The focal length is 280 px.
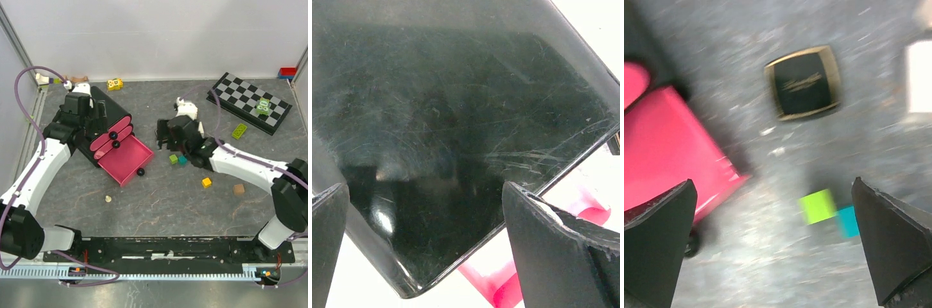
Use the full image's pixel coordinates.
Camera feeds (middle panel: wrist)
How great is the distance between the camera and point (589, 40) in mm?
366

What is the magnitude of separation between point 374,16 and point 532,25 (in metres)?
0.087

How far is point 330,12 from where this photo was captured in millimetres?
136

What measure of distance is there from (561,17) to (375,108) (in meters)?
0.118

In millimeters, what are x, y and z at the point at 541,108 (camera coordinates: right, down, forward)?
(41, -25, 160)

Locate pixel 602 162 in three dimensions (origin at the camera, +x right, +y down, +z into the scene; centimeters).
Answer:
(16.5, 1.1, 36.5)

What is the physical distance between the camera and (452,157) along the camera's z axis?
151 millimetres

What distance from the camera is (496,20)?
15.5 centimetres

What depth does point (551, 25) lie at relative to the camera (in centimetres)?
16.2

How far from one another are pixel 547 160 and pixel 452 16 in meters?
0.094

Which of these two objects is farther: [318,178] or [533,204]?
[318,178]

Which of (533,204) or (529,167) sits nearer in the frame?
(533,204)

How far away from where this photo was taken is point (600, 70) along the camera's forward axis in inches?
6.63

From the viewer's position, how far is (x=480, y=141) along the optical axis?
0.154 meters

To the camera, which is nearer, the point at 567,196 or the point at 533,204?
the point at 533,204

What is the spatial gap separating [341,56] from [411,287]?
0.430 feet

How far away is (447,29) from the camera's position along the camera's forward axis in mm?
149
